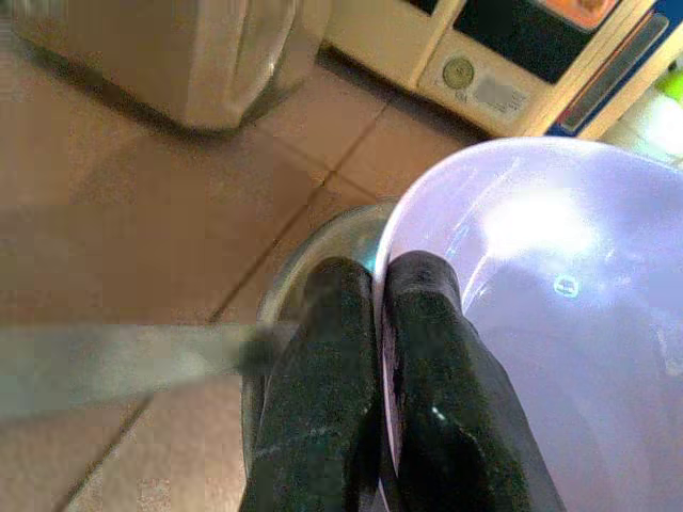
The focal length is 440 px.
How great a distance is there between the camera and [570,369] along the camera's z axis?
154 mm

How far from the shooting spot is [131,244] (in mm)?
155

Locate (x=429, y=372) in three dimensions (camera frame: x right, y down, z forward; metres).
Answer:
(0.012, 0.017, 0.062)

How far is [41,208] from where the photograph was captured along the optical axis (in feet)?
0.494

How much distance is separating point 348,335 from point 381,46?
9.93 inches

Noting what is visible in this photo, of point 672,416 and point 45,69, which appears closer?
point 672,416

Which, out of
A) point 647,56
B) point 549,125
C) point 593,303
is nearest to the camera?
point 593,303

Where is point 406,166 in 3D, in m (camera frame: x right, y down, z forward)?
(0.037, -0.054, 0.257)

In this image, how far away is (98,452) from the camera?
113 mm

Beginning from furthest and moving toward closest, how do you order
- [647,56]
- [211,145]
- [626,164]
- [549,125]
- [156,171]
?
[549,125] > [647,56] > [211,145] > [156,171] > [626,164]

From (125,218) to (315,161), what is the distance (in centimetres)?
10.1

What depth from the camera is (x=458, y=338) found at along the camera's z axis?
0.219ft

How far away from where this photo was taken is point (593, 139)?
0.898ft

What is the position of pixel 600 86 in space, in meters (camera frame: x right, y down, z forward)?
(0.150, -0.099, 0.248)

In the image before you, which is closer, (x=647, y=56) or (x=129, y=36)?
(x=129, y=36)

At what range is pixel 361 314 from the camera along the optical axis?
0.073 meters

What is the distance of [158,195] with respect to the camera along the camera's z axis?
0.174m

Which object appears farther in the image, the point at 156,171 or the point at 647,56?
the point at 647,56

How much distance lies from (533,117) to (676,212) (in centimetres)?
14.8

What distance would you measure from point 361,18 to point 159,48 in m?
0.148

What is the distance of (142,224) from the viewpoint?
6.40 inches

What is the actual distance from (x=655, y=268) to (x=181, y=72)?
0.627 feet
